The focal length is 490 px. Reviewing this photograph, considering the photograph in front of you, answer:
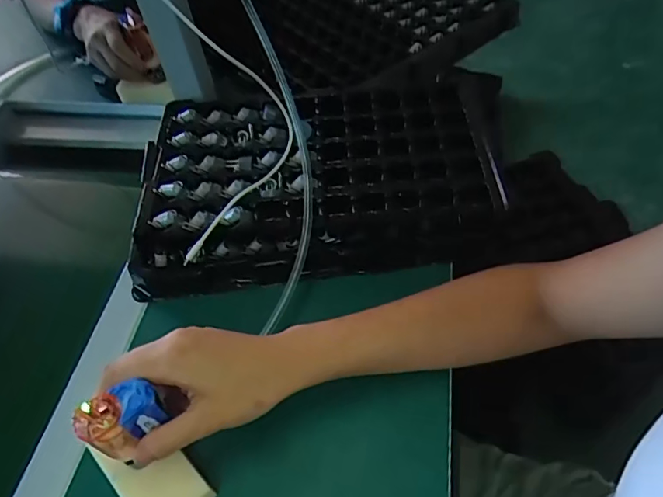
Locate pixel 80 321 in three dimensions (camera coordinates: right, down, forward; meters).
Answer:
(-0.438, 0.127, 0.855)

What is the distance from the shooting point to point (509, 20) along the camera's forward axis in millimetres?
726

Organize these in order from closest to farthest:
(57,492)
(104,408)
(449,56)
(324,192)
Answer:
(104,408) → (57,492) → (324,192) → (449,56)

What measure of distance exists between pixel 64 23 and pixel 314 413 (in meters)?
0.67

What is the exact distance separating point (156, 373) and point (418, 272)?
0.888 ft

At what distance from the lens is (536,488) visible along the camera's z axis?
0.51m

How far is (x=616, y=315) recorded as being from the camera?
346 millimetres

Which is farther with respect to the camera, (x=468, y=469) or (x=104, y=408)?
(x=468, y=469)

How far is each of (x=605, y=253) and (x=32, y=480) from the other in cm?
45.8

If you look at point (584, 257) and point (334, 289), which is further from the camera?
point (334, 289)

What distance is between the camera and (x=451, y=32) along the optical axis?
723 mm

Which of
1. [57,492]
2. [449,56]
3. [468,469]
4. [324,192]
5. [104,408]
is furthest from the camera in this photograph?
[449,56]

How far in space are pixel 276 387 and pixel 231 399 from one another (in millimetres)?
32

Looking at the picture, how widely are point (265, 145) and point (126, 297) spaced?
212 millimetres

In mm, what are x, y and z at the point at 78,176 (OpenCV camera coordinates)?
(-334, -95, 647)

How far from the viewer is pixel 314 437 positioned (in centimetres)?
38.7

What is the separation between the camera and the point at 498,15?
0.71 metres

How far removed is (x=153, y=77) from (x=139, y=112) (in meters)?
0.06

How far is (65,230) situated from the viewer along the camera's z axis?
75.6cm

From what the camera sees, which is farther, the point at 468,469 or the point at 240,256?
the point at 468,469

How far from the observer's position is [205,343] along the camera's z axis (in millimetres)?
351

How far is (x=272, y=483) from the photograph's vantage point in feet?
1.23

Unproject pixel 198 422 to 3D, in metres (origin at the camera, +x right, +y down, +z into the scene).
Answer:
(-0.092, 0.120, 0.339)
